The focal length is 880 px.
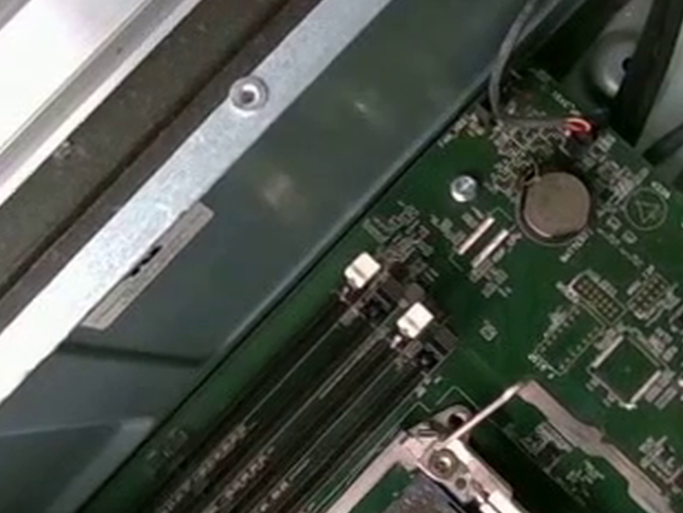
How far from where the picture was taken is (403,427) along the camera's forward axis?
0.839ft

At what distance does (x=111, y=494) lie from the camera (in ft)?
0.857

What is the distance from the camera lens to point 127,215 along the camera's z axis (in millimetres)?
117

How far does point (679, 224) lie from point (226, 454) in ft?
0.499

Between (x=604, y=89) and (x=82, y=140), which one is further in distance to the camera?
(x=604, y=89)

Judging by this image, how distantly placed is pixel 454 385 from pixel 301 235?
2.59 inches

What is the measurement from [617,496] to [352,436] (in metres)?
0.080

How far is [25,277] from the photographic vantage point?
0.388 feet

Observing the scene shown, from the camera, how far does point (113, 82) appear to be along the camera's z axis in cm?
30.0

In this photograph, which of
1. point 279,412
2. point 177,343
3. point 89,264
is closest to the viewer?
point 89,264

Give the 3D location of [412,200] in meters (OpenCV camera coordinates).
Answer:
(0.022, -0.017, 0.266)

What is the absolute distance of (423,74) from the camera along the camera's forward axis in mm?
210

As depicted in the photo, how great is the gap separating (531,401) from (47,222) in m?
0.173

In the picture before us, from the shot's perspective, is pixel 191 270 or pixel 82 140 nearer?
pixel 82 140

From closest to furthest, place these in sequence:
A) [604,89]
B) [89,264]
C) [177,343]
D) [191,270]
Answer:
[89,264] → [191,270] → [177,343] → [604,89]

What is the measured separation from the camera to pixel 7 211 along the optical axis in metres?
0.118

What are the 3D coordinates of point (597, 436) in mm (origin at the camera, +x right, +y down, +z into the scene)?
(75, 53, 250)

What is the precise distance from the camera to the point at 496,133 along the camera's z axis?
0.267m

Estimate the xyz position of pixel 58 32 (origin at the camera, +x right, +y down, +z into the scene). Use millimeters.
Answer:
(-95, -76, 305)

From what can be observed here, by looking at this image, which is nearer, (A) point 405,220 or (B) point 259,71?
(B) point 259,71

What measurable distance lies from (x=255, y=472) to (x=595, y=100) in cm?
15.8

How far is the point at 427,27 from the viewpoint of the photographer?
183mm
